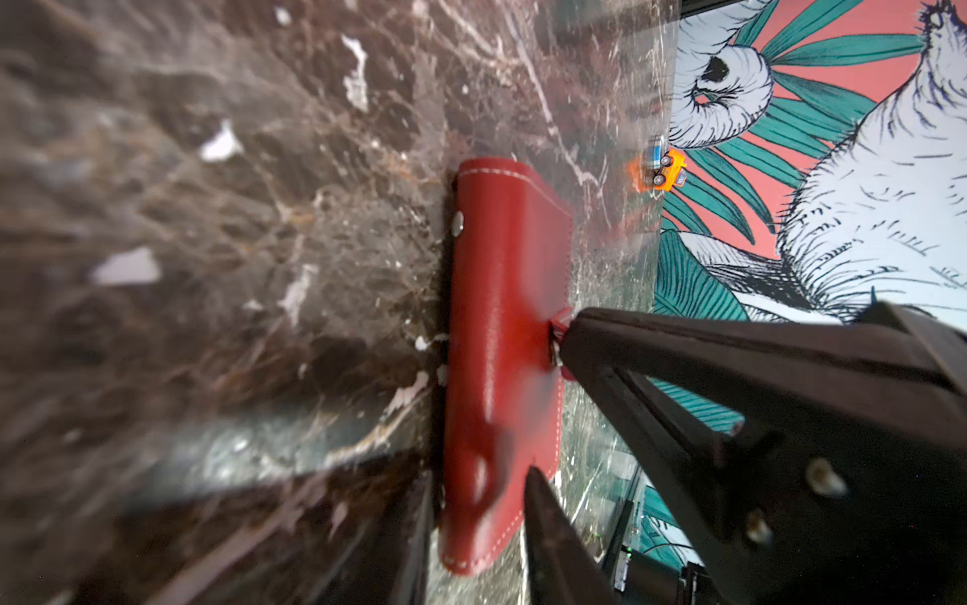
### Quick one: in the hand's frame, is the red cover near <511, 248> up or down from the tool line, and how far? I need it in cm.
up: 5.6

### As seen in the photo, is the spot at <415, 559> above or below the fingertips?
below

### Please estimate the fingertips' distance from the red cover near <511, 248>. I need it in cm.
6.3

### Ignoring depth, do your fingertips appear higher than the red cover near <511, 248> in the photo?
no

